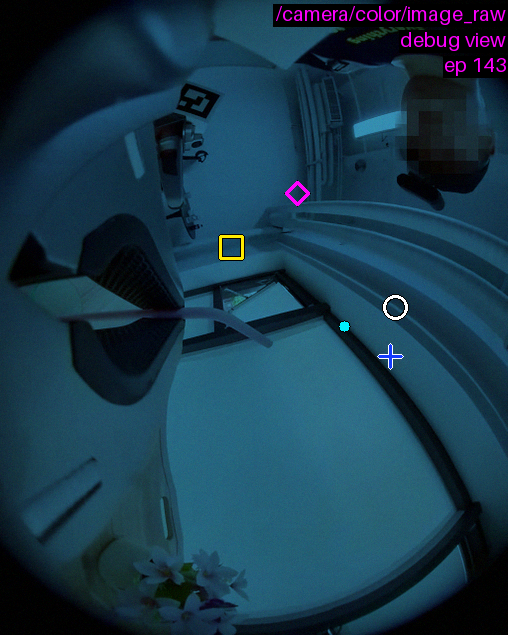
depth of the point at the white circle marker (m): 0.707
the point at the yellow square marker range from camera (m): 2.170
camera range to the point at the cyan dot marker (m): 1.030
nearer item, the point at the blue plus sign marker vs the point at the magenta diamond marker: point at the blue plus sign marker
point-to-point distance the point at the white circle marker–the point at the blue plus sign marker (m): 0.294
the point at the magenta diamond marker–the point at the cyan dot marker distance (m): 2.479
